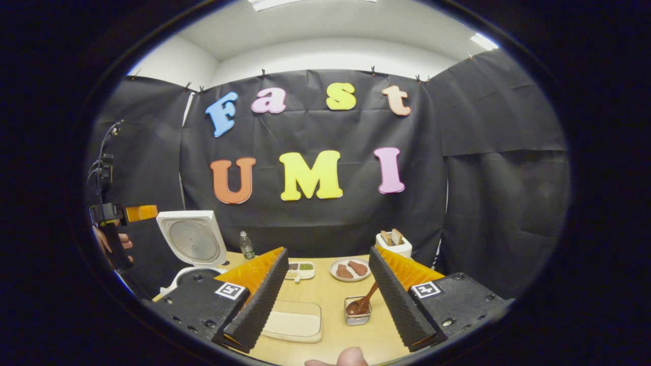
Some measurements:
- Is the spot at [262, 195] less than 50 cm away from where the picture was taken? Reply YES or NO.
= NO
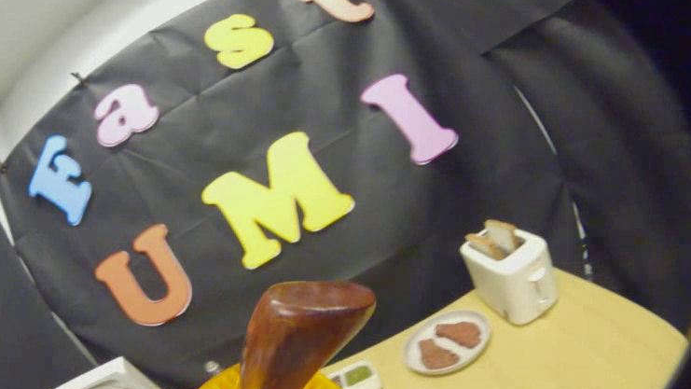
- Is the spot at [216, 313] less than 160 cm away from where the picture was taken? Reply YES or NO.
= YES
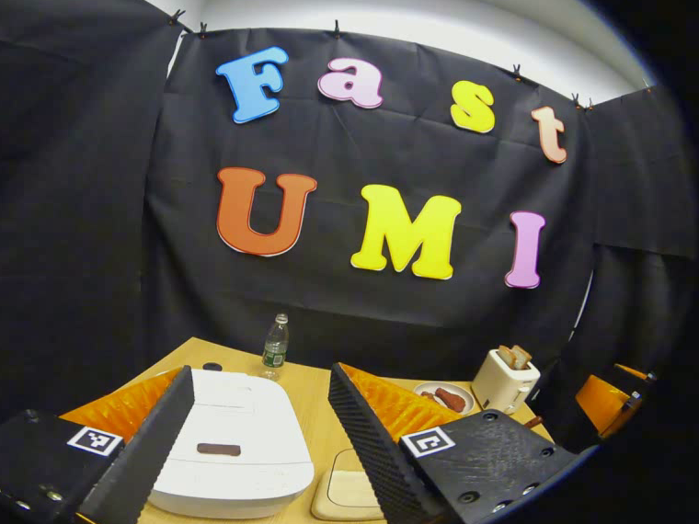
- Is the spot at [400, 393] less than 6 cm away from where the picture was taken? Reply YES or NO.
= NO
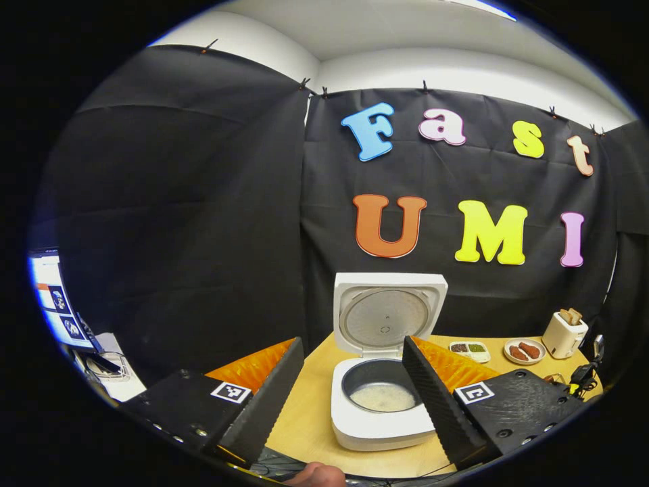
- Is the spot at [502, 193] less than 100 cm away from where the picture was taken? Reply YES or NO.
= YES
